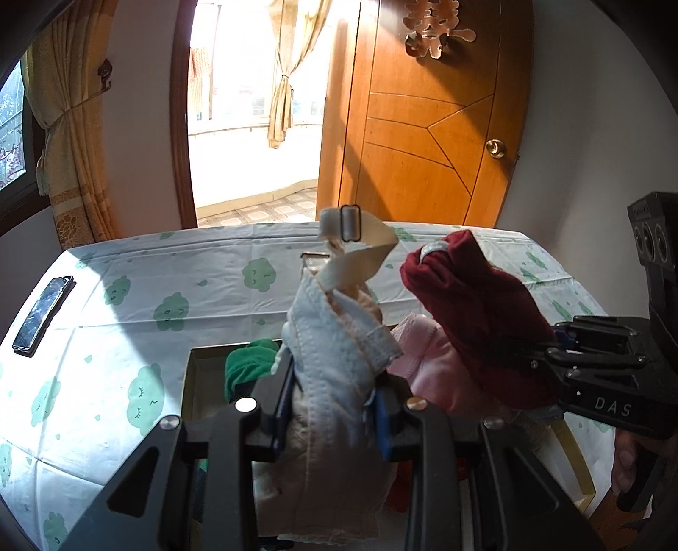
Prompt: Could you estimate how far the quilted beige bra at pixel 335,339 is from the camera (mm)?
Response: 96mm

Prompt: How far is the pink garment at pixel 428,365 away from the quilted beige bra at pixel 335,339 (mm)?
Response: 94mm

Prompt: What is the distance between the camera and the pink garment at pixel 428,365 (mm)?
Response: 159mm

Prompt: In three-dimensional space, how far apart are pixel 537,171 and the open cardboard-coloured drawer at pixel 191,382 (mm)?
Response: 1034mm

